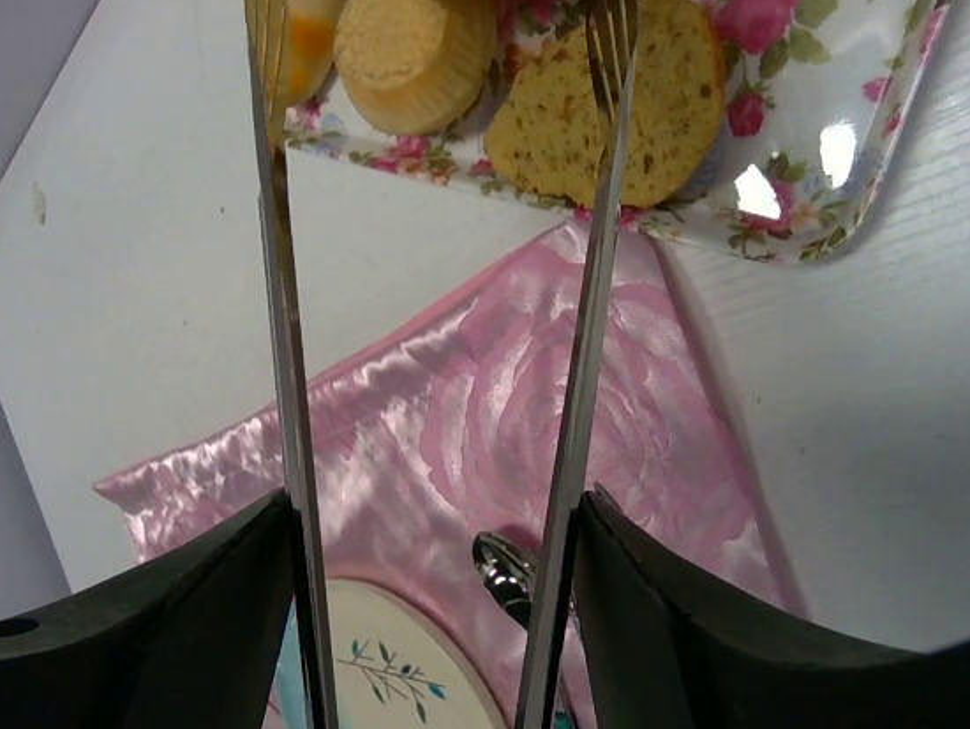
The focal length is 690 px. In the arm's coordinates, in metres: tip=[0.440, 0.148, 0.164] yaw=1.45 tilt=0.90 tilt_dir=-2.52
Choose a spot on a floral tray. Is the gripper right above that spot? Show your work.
Floral tray: at (824, 66)
Spot straight below the gripper: (690, 399)
Offset right in the image ≈ 0.028 m
Offset up in the image ≈ 0.108 m
Image right, in the arm's axes = (cos(yaw), sin(yaw)) = (cos(1.45), sin(1.45)) = (0.121, 0.993)
Image up, in the arm's axes = (-sin(yaw), cos(yaw)) = (-0.993, 0.121)
Move = offset right * image right + offset up * image up = 0.028 * (0.121, 0.993) + 0.108 * (-0.993, 0.121) = (-0.104, 0.041) m
New position = tip + move = (0.440, 0.148) + (-0.104, 0.041) = (0.336, 0.189) m
Length of the move = sqrt((-0.104)^2 + 0.041^2) = 0.112 m
Lined up (within 0.02 m)? 0.112 >= 0.02, so no
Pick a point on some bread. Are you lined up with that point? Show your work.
Bread: at (417, 55)
Spot straight below the gripper: (690, 399)
Offset right in the image ≈ -0.101 m
Offset up in the image ≈ 0.120 m
Image right, in the arm's axes = (cos(yaw), sin(yaw)) = (cos(1.45), sin(1.45)) = (0.121, 0.993)
Image up, in the arm's axes = (-sin(yaw), cos(yaw)) = (-0.993, 0.121)
Move = offset right * image right + offset up * image up = -0.101 * (0.121, 0.993) + 0.120 * (-0.993, 0.121) = (-0.131, -0.086) m
New position = tip + move = (0.440, 0.148) + (-0.131, -0.086) = (0.309, 0.062) m
Length of the move = sqrt((-0.131)^2 + (-0.086)^2) = 0.157 m
Lined up (within 0.02 m)? 0.157 >= 0.02, so no
